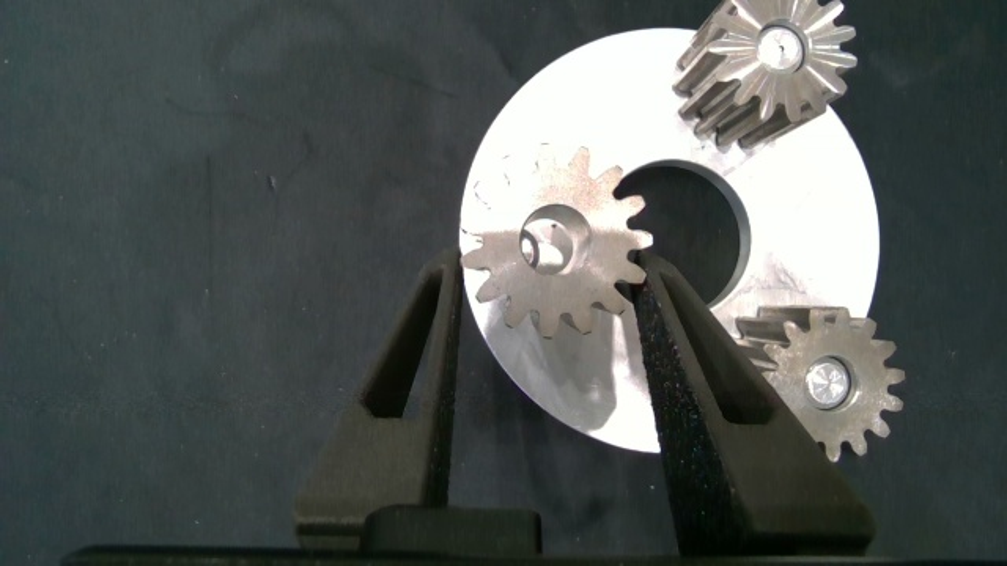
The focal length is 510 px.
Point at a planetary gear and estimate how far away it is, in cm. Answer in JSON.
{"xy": [560, 205], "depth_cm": 10.9}
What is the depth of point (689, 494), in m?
0.08
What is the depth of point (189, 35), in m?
0.17
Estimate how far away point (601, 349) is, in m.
0.17
